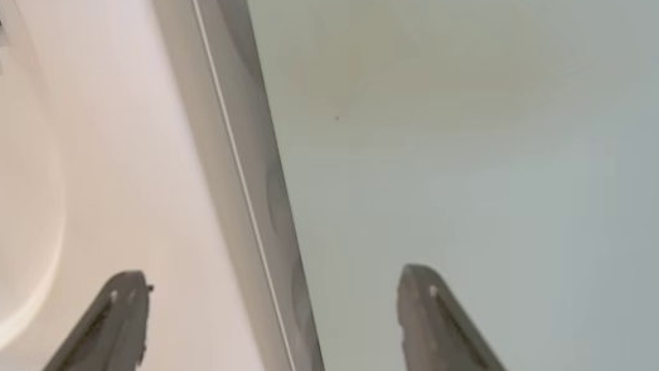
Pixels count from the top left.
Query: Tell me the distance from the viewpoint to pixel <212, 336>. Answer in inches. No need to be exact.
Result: About 15 in.
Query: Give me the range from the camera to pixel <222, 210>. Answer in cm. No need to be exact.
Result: Roughly 33 cm.
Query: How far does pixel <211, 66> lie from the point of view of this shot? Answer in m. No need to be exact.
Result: 0.29 m from the camera.
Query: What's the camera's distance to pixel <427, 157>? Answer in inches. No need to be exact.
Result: Somewhere near 12 in.
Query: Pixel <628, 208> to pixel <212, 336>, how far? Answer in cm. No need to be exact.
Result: It's about 24 cm.
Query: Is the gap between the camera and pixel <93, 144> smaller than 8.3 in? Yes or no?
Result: no
